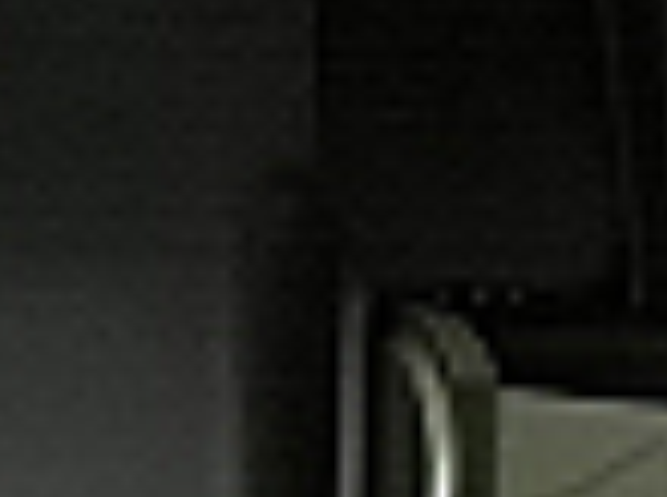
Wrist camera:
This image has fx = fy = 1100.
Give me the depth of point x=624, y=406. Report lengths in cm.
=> 31.9
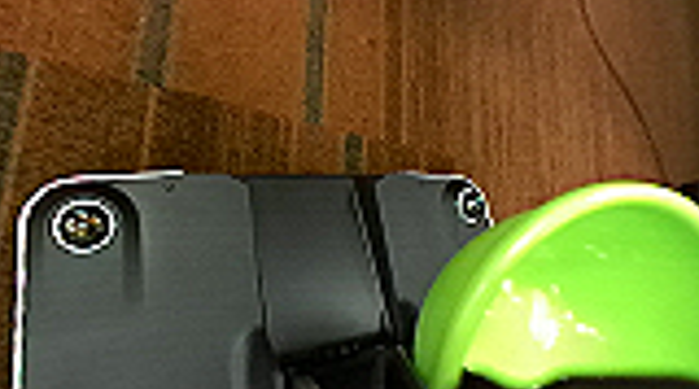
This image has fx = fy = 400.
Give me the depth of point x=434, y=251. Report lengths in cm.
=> 60.9
